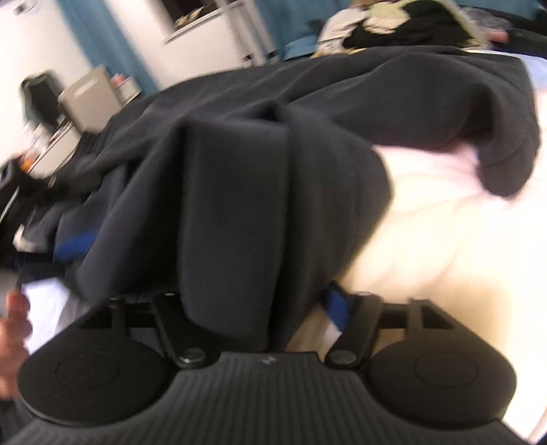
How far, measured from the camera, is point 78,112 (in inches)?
34.51

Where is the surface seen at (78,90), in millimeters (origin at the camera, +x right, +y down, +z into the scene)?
(-918, -627, 838)

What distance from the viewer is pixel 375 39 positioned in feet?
2.267

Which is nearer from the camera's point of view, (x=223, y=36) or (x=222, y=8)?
(x=222, y=8)

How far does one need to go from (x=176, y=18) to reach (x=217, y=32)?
0.398 m

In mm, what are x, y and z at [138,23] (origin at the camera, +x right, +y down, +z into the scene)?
(-912, -1381, 1185)

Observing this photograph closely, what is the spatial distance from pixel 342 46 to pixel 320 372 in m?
1.056

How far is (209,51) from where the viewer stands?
1330mm

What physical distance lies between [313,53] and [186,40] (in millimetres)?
916

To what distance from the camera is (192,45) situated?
131.6 centimetres

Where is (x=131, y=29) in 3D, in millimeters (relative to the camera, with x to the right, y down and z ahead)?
(-985, -1371, 1220)

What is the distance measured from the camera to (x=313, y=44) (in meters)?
1.012

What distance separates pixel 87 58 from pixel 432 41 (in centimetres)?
225.9

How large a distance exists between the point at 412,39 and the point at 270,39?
615 mm

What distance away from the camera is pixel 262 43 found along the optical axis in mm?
926

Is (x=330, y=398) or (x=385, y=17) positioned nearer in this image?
(x=330, y=398)

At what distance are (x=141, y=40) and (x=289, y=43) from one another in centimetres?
110.3

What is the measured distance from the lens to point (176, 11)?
1.204 m

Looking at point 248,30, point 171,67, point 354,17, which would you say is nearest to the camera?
point 354,17

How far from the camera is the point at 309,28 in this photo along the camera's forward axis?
3.477 ft

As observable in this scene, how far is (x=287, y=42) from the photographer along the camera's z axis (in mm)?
1118

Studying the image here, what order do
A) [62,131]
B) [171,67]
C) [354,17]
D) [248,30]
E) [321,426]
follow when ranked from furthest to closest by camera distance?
1. [171,67]
2. [62,131]
3. [248,30]
4. [354,17]
5. [321,426]

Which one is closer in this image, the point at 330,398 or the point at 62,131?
the point at 330,398
